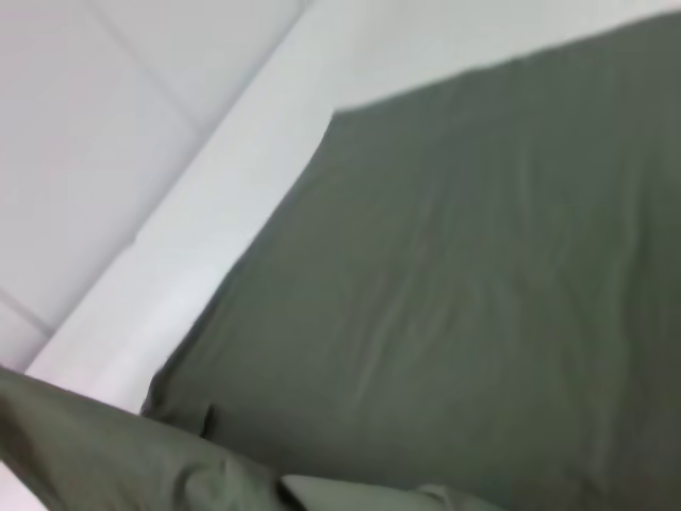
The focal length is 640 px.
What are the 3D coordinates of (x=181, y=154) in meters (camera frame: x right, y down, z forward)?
(-0.266, -0.164, 1.039)

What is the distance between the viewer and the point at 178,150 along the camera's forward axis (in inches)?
40.80

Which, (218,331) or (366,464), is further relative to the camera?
(218,331)

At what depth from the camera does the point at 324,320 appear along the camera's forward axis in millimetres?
525

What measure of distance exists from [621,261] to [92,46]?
822 mm

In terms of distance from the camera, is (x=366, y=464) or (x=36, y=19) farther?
(x=36, y=19)

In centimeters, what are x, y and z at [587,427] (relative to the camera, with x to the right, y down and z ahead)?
(12.1, 8.6, 32.7)

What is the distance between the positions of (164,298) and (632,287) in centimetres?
53.2

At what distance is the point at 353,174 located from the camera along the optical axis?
2.171ft

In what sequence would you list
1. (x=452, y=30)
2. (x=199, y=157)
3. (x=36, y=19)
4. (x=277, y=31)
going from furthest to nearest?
(x=277, y=31), (x=199, y=157), (x=36, y=19), (x=452, y=30)

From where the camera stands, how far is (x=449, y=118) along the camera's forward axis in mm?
617

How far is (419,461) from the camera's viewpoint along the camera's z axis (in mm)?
377

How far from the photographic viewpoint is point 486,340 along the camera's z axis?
0.407 m

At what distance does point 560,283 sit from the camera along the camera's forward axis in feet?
1.317

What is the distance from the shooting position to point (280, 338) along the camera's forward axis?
54.7 cm

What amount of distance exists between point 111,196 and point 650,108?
0.755 m

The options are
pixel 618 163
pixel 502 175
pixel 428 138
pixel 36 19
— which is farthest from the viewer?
pixel 36 19

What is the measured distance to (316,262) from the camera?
592mm

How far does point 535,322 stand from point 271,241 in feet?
1.134

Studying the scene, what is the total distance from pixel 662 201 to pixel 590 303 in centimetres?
8.1

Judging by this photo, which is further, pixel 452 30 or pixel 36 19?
pixel 36 19

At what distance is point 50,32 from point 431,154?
1.996 ft

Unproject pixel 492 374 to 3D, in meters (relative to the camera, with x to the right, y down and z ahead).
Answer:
(0.087, 0.070, 0.387)
